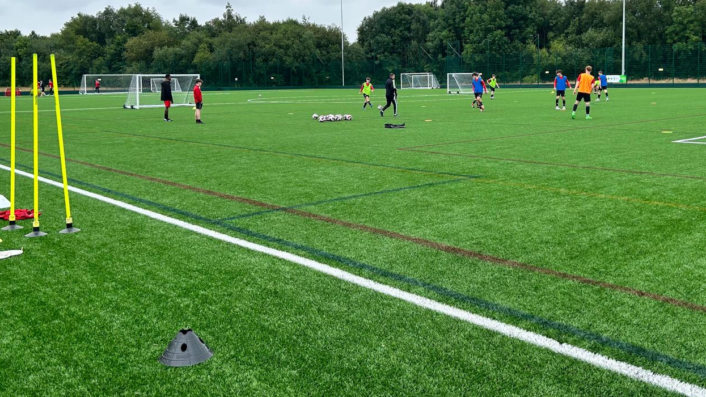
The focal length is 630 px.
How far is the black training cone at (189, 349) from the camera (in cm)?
369.1
